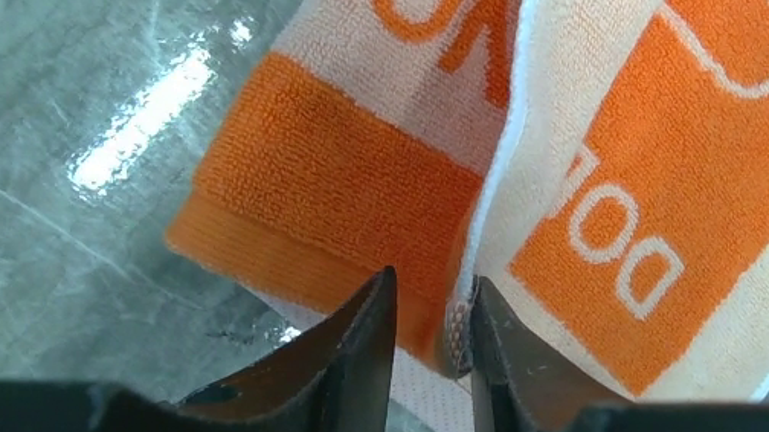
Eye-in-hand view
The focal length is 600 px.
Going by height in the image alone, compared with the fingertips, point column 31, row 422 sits lower.
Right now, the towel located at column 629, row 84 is 93 mm from the gripper tips.
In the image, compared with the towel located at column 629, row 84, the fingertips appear lower.
